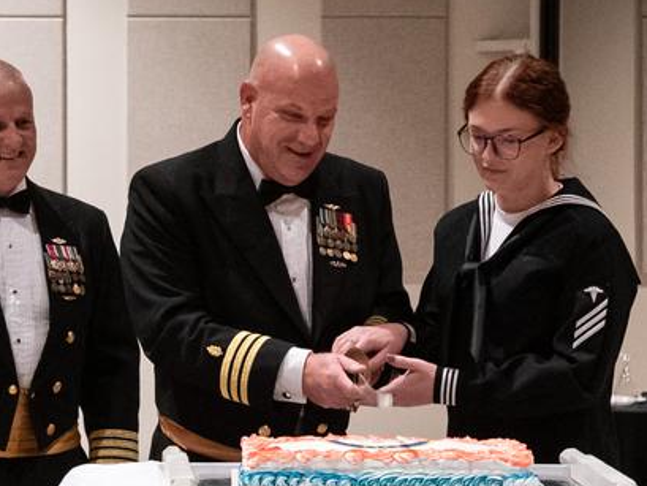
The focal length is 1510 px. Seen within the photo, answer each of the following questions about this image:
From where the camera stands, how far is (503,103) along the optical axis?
236 cm

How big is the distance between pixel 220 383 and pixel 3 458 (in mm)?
491

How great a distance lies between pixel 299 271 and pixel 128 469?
2.05 feet

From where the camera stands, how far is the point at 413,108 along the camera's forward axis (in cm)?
761

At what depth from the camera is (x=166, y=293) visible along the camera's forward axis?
2402 mm

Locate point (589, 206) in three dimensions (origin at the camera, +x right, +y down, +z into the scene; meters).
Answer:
(0.41, -0.06, 2.41)

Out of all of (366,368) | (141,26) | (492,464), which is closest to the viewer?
(492,464)

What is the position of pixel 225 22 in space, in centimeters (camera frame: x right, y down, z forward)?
(-49, -109, 751)

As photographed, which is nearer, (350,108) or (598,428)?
(598,428)

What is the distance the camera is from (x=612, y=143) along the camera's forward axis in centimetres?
779

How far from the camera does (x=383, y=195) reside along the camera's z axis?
2.64m

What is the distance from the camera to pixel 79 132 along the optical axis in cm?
743

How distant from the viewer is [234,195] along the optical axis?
7.99ft

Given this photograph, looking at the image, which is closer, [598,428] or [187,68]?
[598,428]

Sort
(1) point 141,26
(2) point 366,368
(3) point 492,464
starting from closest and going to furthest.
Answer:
1. (3) point 492,464
2. (2) point 366,368
3. (1) point 141,26

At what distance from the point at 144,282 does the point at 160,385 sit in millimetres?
205

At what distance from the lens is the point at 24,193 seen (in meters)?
2.67

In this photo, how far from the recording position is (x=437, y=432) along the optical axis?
7.60 meters

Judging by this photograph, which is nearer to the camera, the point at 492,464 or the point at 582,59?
the point at 492,464

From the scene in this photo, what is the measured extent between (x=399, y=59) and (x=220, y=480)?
586cm

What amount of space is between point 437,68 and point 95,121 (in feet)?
5.62

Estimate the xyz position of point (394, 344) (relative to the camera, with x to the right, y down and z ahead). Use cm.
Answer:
(11, 16, 233)

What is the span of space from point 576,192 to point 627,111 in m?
5.46
